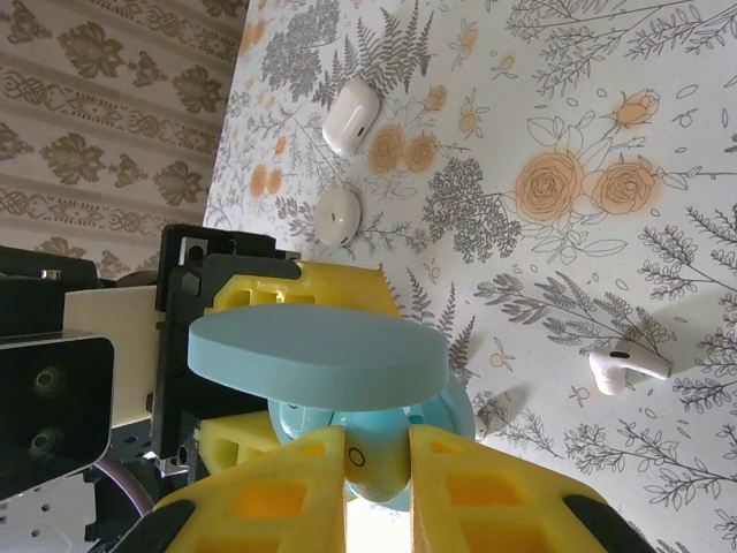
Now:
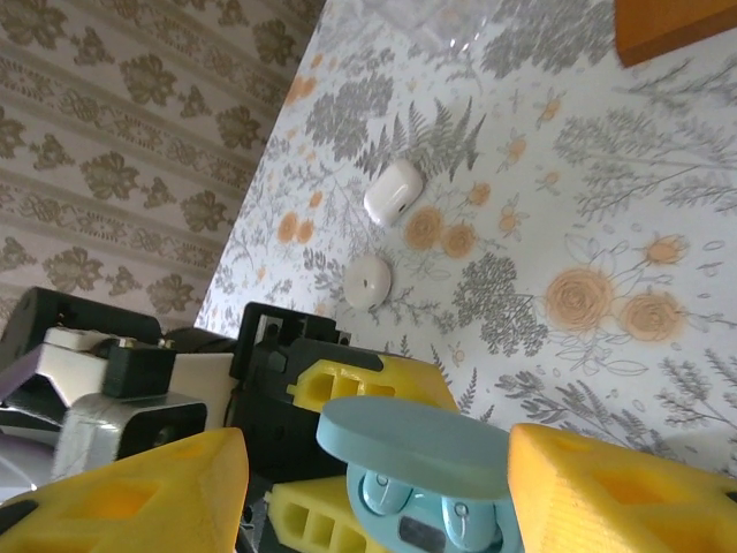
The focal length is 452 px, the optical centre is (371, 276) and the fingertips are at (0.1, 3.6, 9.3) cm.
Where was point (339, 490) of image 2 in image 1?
[268, 421]
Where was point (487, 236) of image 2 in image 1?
[449, 141]
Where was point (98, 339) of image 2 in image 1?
out of view
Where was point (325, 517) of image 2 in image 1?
[255, 451]
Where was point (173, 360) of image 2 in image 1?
[63, 293]
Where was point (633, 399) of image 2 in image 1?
[615, 278]
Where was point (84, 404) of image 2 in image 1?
out of view
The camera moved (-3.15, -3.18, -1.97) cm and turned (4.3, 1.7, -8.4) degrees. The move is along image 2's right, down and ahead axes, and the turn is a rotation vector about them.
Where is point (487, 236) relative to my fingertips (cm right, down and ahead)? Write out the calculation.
Same point in image 1: (449, 141)
Lens distortion: small
With the camera's turn undone = (449, 141) rotated by (-4.3, -1.7, 8.4) degrees = (450, 189)
Disparity in y = 189 - 236 = -47 px
Pixels from centre = 189 - 276 = -87 px
Depth = (focal length * move down - pixels from centre * move ahead) / disparity = (452 * (-3.18) - (-87) * (-1.97)) / (-47) = (-1437.36 - 171.39) / (-47) = -1608.75 / (-47) = 34.2 cm
Right of the camera = (x - centre x) * depth / focal length = (487 - 371) * 34.2 / 452 = 8.8 cm
Down from the camera = (y - centre y) * depth / focal length = (236 - 276) * 34.2 / 452 = -3.0 cm
From the fingertips = (right, down, depth) - fingertips = (8.8, -3.0, 34.2) - (0.1, 3.6, 9.3) = (8.7, -6.6, 24.9) cm
Is that point where the fingertips would close? no
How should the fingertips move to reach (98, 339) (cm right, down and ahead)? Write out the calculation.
Same point in image 1: out of view, so can't triangulate
Estimated depth ≈ 15.5 cm
Right of the camera = (x - centre x) * depth / focal length = (98 - 371) * 15.5 / 452 = -9.4 cm
Down from the camera = (y - centre y) * depth / focal length = (339 - 276) * 15.5 / 452 = 2.2 cm
From the fingertips = (right, down, depth) - fingertips = (-9.4, 2.2, 15.5) - (0.1, 3.6, 9.3) = (-9.5, -1.4, 6.2) cm
Is that point where the fingertips would close? no
